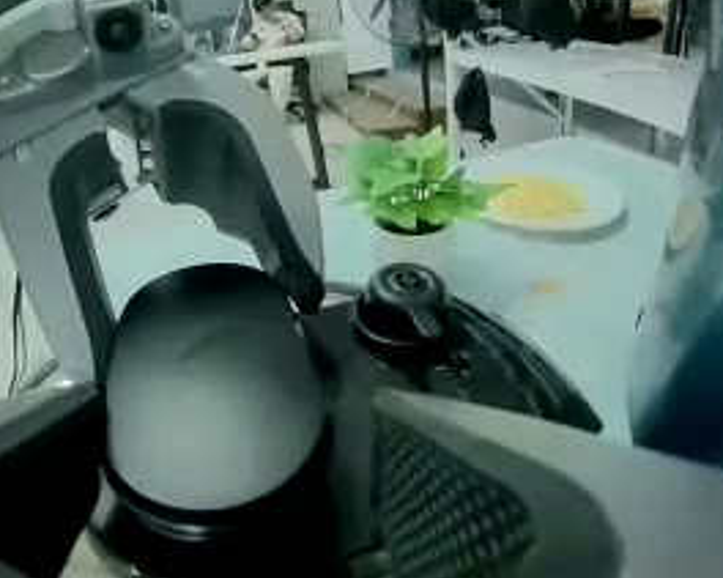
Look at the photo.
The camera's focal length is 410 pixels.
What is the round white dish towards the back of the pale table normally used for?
Serving or holding food

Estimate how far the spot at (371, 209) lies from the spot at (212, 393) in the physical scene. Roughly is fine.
17 centimeters

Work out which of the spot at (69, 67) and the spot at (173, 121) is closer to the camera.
the spot at (69, 67)

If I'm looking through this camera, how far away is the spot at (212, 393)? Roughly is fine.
9 centimeters

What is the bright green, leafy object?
A potted plant

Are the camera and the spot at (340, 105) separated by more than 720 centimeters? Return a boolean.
false

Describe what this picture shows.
Grey gripper fingers with black textured pads surround a shiny, rounded object on a black base, with a leafy plant and a plate of yellow food on a pale table behind it.

